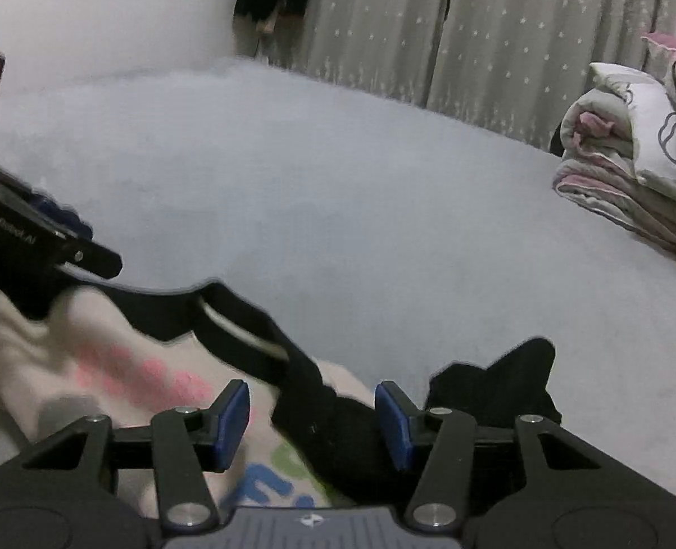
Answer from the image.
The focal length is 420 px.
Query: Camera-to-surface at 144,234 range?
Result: Roughly 37.2 cm from the viewpoint.
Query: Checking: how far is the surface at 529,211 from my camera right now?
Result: 67.2 cm or so.
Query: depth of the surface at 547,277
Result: About 46.2 cm from the camera.
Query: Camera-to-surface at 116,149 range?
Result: About 56.6 cm.
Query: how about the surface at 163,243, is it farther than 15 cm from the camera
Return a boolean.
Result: true
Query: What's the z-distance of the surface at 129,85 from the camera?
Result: 103.3 cm.
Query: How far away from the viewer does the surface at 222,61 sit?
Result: About 178.8 cm from the camera.
